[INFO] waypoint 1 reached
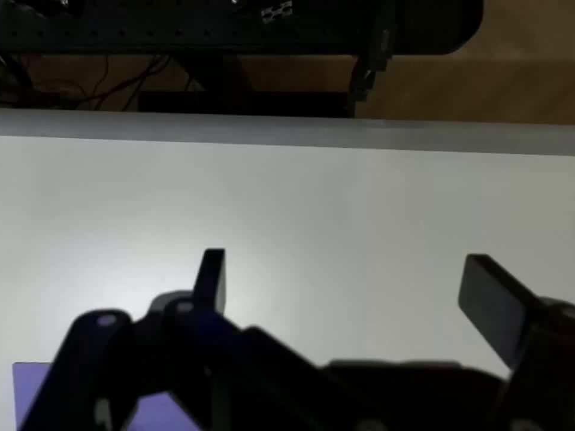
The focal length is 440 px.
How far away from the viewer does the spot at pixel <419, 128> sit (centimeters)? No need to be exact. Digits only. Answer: 51
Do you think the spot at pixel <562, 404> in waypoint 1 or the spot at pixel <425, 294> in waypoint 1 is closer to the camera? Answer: spot at pixel <562, 404> in waypoint 1
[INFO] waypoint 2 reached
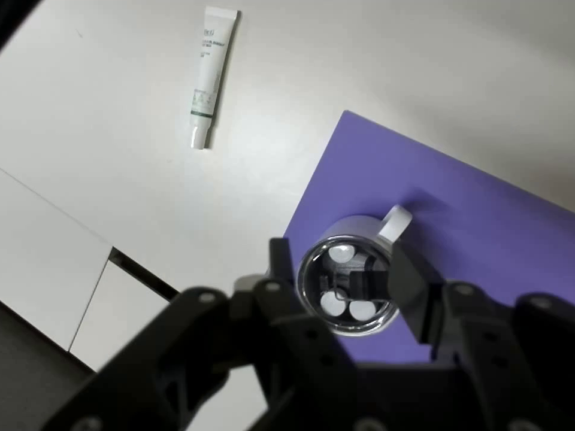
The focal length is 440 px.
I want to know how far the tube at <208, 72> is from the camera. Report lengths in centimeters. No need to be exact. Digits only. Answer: 45
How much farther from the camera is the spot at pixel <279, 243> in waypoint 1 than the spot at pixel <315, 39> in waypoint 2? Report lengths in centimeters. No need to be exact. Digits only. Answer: 9
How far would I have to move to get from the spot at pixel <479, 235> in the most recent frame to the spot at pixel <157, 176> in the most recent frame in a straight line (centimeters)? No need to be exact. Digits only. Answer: 35
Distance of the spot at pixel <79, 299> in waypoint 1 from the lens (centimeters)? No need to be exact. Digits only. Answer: 53
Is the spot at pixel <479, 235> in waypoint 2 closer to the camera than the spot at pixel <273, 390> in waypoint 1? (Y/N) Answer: N.
